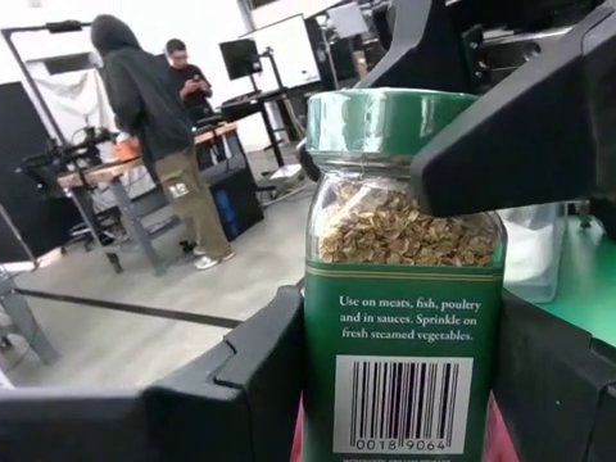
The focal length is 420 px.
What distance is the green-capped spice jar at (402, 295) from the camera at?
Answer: 7.9 centimetres
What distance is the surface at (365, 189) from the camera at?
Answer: 8.2 centimetres
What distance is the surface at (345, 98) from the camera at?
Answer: 8.0 centimetres
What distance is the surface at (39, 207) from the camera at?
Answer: 464.4 centimetres
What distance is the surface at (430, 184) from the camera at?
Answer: 6.9 centimetres
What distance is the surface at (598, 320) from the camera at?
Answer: 35.9 centimetres
